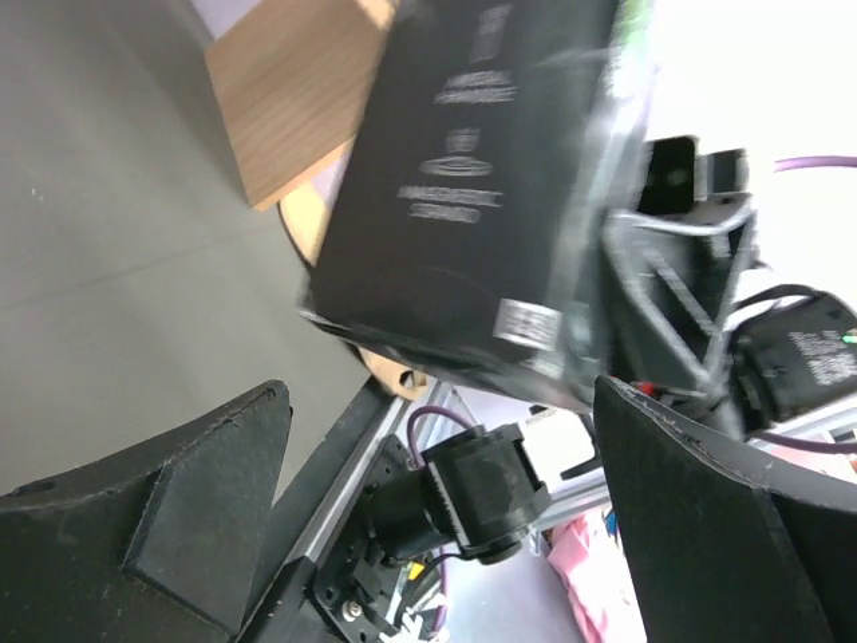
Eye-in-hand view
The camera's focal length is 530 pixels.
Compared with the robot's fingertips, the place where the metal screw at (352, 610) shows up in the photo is lower.
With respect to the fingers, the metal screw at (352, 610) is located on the left.
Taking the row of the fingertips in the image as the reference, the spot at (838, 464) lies below it.
